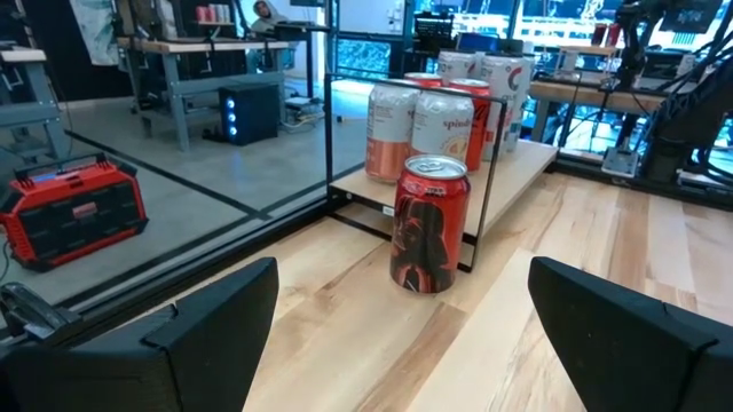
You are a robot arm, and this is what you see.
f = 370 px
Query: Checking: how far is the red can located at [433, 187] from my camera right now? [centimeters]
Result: 30.2 cm
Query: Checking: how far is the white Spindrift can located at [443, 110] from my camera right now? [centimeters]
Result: 38.2 cm
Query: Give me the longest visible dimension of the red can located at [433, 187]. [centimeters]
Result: 12.6 cm
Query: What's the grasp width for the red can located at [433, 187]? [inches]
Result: 2.4 in
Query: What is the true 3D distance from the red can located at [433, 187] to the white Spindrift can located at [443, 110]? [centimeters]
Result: 11.8 cm
